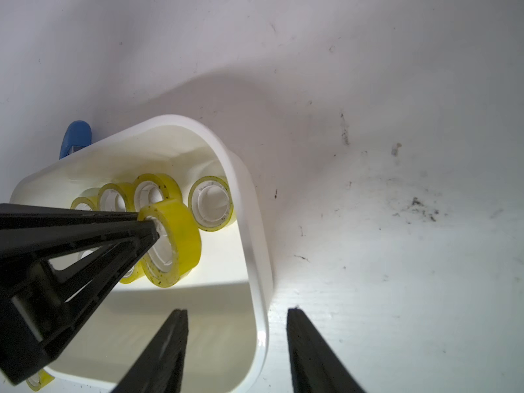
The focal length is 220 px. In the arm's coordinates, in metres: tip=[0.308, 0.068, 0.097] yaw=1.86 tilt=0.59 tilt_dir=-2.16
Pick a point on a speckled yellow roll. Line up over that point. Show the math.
Speckled yellow roll: at (174, 225)
Spot straight below the gripper: (252, 297)
Offset right in the image: about -0.076 m
Offset up in the image: about 0.025 m
Image right, in the arm's axes = (cos(yaw), sin(yaw)) = (cos(1.86), sin(1.86)) = (-0.285, 0.958)
Image up, in the arm's axes = (-sin(yaw), cos(yaw)) = (-0.958, -0.285)
Move = offset right * image right + offset up * image up = -0.076 * (-0.285, 0.958) + 0.025 * (-0.958, -0.285) = (-0.002, -0.080) m
Goal = tip + move = (0.308, 0.068) + (-0.002, -0.080) = (0.306, -0.012) m
Length of the move = sqrt((-0.002)^2 + (-0.080)^2) = 0.080 m
Lined up already (within 0.02 m)? 0.080 >= 0.02, so no
